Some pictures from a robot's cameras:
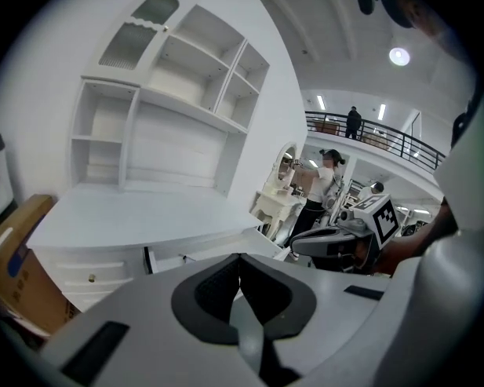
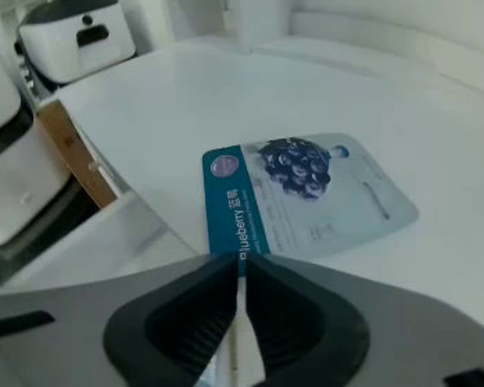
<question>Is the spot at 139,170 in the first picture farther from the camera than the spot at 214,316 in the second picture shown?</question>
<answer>yep</answer>
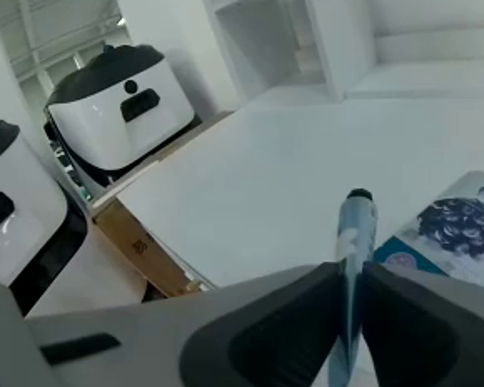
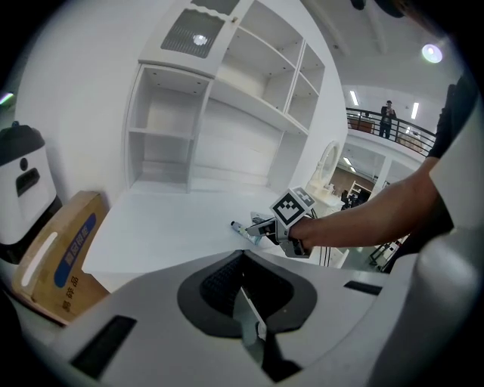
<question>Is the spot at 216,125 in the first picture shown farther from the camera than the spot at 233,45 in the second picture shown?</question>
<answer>yep</answer>
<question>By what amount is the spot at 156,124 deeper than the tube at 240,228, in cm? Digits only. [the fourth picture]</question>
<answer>11.1</answer>
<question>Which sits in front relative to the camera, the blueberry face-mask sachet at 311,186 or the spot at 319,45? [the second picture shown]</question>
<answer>blueberry face-mask sachet at 311,186</answer>
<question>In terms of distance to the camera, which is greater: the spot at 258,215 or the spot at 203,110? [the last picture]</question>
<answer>spot at 258,215</answer>
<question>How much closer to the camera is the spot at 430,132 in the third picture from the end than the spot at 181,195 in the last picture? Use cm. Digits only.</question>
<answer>28.1</answer>
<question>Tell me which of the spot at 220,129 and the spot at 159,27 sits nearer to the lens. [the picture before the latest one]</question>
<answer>spot at 220,129</answer>
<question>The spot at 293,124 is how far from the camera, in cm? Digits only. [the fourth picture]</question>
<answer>61.9</answer>
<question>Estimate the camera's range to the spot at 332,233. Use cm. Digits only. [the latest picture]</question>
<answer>18.9</answer>
